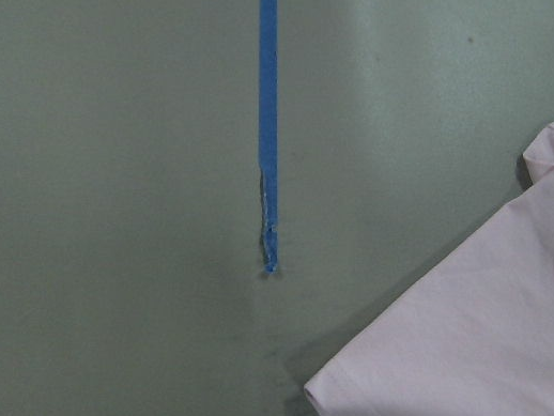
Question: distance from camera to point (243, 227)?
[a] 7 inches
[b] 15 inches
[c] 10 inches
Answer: [c]

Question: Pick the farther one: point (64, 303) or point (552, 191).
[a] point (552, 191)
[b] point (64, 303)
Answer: [a]

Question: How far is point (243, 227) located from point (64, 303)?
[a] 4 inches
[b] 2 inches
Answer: [a]

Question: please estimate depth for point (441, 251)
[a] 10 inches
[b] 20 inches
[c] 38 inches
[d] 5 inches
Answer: [a]

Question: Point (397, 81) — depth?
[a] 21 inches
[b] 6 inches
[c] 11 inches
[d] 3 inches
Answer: [c]

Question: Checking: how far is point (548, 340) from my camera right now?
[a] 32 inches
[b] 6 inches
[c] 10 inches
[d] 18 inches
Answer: [c]

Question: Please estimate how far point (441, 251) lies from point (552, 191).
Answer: 3 inches

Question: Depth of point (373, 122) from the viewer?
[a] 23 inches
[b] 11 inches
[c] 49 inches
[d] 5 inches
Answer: [b]

